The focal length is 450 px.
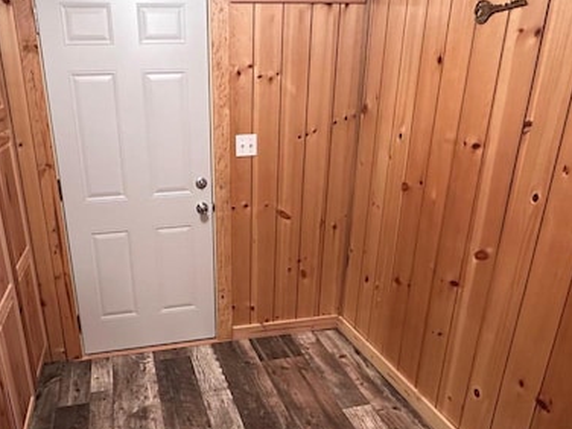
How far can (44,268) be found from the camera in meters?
2.29

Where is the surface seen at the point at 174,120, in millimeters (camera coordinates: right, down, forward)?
(-598, -486, 2374)

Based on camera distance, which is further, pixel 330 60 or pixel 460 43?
pixel 330 60

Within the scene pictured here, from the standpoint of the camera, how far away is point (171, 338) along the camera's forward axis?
105 inches

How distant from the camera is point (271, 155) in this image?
8.55ft

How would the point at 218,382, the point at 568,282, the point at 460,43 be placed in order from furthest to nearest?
the point at 218,382 → the point at 460,43 → the point at 568,282

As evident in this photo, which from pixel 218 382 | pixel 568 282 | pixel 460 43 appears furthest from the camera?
pixel 218 382

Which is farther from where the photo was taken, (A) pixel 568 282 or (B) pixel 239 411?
(B) pixel 239 411

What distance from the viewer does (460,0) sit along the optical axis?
1.97 meters

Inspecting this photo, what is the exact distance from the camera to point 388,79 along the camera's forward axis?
2443 mm

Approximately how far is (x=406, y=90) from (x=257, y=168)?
2.73 feet

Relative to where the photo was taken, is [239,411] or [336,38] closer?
[239,411]

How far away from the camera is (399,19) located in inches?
92.4

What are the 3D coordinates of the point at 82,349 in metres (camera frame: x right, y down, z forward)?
(-1.20, 0.80, 2.48)

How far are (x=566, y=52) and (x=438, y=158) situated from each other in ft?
2.09

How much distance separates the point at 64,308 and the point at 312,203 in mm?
1565

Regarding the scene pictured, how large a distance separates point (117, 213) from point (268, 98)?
3.36ft

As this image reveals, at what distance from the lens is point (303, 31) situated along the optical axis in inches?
98.0

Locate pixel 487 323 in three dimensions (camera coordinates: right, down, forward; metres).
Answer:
(0.76, 0.43, 1.88)

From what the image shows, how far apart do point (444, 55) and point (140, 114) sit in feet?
4.63

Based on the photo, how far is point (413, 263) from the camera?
7.60 ft

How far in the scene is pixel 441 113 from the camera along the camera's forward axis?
209cm

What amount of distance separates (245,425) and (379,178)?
1.45m
